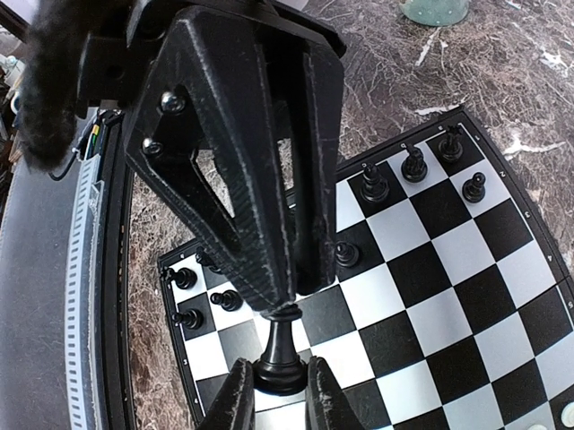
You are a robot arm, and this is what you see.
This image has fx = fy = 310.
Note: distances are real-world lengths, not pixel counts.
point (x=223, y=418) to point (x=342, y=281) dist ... 14 cm
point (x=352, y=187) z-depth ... 20 cm
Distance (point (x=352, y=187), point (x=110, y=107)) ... 16 cm
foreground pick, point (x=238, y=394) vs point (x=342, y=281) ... point (x=238, y=394)
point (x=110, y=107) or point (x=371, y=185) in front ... point (x=110, y=107)
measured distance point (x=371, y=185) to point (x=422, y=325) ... 9 cm
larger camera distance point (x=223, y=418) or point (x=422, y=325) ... point (x=422, y=325)
